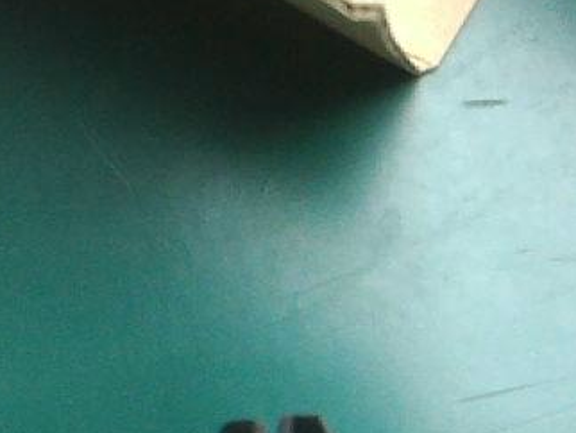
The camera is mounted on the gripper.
Query: Check whether the distance from the camera to the bench at x=559, y=314 exceeds 30 cm. Return a boolean.
Result: False
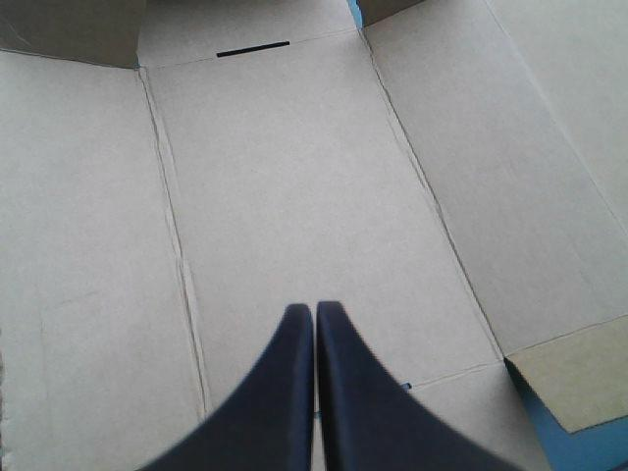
Query: Check whether the distance from the camera to the wide flat panel at x=294, y=185 exceeds 60 cm. Return a boolean.
Result: False
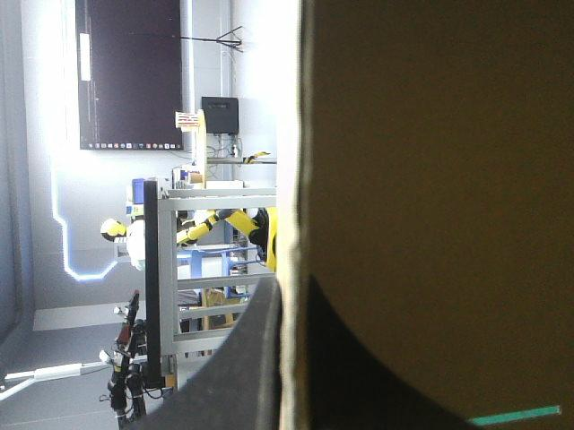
Query: Check whether the distance from the camera to pixel x=48, y=176 exceeds 300 cm. Return a boolean.
Result: True
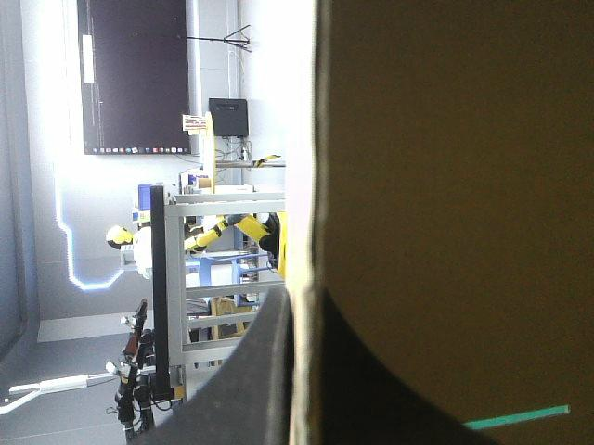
Query: Check whether the distance from the camera to pixel x=272, y=172 exceeds 300 cm. Return a boolean.
Result: True
